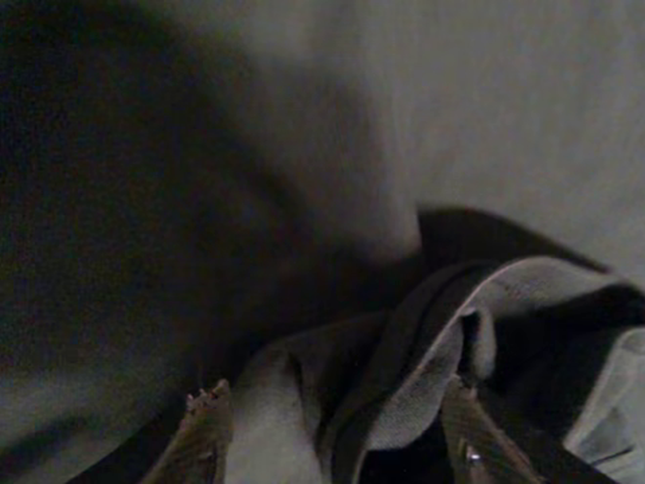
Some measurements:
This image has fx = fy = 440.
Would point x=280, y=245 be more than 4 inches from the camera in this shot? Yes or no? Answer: Yes.
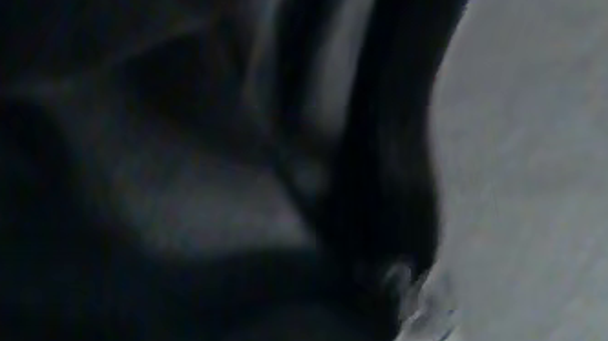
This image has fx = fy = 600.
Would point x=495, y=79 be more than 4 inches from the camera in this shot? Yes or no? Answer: Yes.
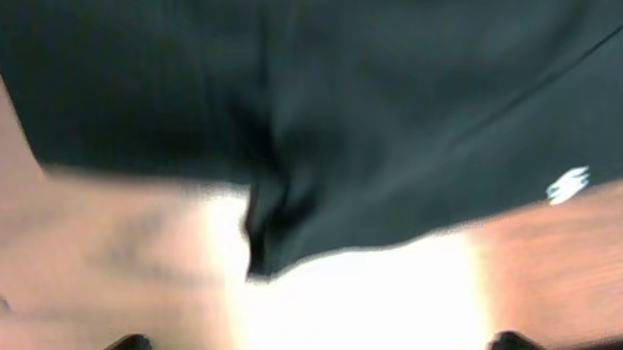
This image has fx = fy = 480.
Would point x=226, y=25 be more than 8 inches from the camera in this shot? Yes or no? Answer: No.
